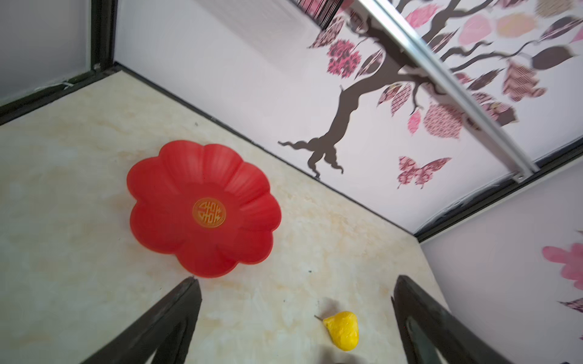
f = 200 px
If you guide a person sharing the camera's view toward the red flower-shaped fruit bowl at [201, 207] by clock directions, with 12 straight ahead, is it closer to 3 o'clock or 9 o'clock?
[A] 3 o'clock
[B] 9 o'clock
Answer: B
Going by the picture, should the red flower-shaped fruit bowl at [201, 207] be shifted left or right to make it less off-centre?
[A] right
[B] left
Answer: A
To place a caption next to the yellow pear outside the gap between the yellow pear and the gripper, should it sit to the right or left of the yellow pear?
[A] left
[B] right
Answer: B
